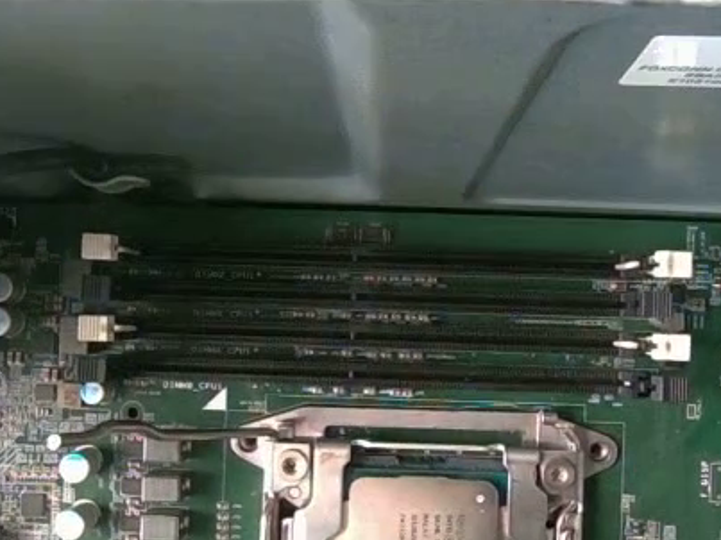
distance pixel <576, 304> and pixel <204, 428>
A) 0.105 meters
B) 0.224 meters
A
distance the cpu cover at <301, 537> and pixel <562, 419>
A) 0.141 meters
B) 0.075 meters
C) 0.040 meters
B
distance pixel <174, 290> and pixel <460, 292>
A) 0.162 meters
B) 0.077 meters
B
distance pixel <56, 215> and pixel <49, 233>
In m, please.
0.005 meters.
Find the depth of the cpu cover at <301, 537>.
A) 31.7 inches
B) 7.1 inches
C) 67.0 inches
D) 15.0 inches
B
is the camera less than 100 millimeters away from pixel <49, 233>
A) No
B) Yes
A
